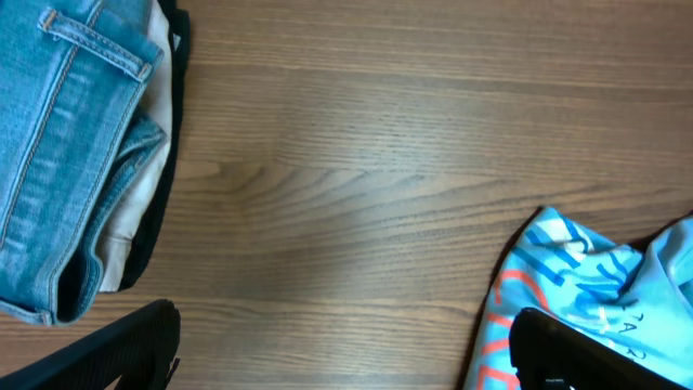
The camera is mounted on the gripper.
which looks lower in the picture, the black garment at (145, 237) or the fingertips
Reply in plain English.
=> The fingertips are lower in the picture.
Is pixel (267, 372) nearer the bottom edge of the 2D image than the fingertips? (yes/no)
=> Yes.
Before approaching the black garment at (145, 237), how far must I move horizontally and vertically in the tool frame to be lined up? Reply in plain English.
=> The in-plane displacement from the gripper axis to the black garment at (145, 237) amounts to 17 cm to the left and 9 cm down.
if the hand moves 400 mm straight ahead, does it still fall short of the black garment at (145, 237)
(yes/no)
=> no
